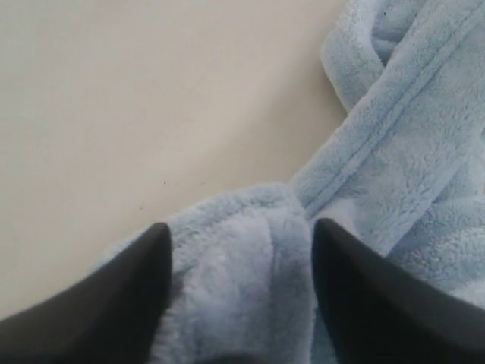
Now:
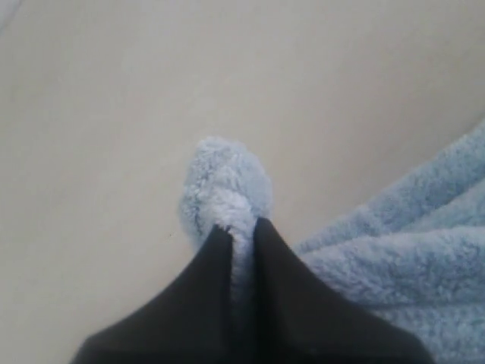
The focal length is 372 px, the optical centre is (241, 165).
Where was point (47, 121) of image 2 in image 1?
out of view
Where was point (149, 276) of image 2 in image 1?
out of view
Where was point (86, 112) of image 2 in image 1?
out of view
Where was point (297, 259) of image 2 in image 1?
on the gripper
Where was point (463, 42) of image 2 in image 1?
[210, 91]
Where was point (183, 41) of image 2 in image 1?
[27, 71]
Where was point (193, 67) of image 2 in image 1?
[33, 90]
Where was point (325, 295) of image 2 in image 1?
on the gripper
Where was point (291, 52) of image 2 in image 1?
[110, 86]
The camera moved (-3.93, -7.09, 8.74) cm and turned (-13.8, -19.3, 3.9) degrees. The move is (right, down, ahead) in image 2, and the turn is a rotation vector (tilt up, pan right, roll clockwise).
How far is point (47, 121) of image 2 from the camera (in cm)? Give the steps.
In image 1: out of view, so can't triangulate
Depth by eye: about 34.3 cm
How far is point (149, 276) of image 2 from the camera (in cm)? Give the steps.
In image 1: out of view, so can't triangulate
Depth by eye: about 26.4 cm
